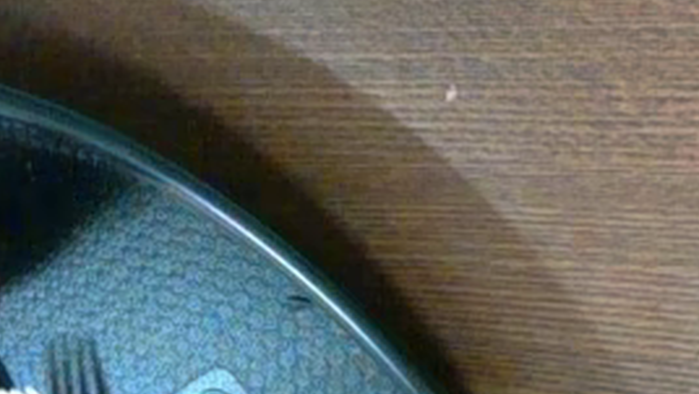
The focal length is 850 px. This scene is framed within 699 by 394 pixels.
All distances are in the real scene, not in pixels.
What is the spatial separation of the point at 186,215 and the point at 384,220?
5.3 centimetres

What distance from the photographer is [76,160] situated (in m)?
0.233

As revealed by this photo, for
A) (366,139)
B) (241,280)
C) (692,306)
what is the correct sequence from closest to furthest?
(692,306), (366,139), (241,280)

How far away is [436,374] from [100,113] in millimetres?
109

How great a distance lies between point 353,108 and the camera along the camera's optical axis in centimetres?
19.9

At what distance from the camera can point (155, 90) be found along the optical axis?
0.221 meters

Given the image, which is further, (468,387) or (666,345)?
(468,387)

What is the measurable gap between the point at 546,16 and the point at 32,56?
136 mm

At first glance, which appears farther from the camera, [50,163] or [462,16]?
[50,163]

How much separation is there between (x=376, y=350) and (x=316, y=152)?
4.9 cm

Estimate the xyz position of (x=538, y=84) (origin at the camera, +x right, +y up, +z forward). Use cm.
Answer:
(4.0, 2.4, 17.7)

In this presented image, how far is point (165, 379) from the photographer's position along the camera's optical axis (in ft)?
0.809

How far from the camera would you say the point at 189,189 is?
202 mm

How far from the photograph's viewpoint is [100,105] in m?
0.230

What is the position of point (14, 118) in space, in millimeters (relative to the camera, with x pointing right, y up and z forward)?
(-78, 18, 216)

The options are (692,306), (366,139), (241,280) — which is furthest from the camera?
(241,280)

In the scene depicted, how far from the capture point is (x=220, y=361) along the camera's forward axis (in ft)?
0.773

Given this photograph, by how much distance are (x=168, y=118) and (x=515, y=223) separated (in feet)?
0.301

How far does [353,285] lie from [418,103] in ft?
0.167

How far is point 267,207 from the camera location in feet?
0.714

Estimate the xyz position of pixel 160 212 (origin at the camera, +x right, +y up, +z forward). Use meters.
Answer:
(-0.047, -0.004, 0.228)

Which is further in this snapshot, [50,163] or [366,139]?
[50,163]

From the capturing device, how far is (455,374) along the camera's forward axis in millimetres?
210
